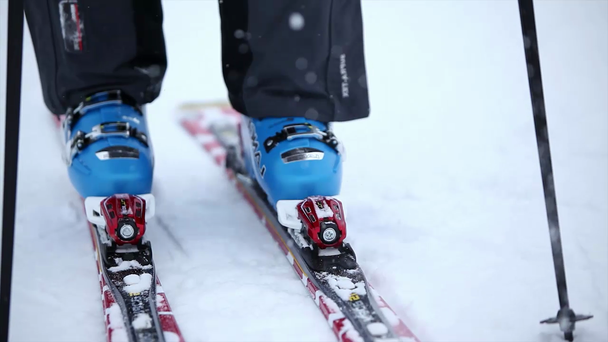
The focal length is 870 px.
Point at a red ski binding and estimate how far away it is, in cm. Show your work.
Pixel: (121, 215)
Opposite edges: (86, 210), (153, 215)
Apparent size = sqrt((153 - 86)^2 + (215 - 210)^2) = 67 px
Actual size: about 8.4 cm
Depth = focal length * actual size / apparent size = 870 * 8.4 / 67 = 109.1 cm
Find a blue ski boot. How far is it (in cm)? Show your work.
Pixel: (108, 147)
Opposite edges: (96, 94), (119, 193)
Apparent size = sqrt((119 - 96)^2 + (193 - 94)^2) = 102 px
Actual size: about 13.3 cm
Depth = focal length * actual size / apparent size = 870 * 13.3 / 102 = 113.4 cm
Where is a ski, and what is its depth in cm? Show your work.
Pixel: (128, 269)
Opposite edges: (62, 116), (147, 340)
Apparent size = sqrt((147 - 62)^2 + (340 - 116)^2) = 240 px
Actual size: about 28.9 cm
Depth = focal length * actual size / apparent size = 870 * 28.9 / 240 = 104.8 cm
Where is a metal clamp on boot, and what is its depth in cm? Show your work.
Pixel: (104, 133)
Opposite edges: (70, 142), (144, 133)
Apparent size = sqrt((144 - 70)^2 + (142 - 133)^2) = 75 px
Actual size: about 9.9 cm
Depth = focal length * actual size / apparent size = 870 * 9.9 / 75 = 114.8 cm
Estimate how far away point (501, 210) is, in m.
1.231
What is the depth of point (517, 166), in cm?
138.3
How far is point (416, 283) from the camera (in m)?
1.048
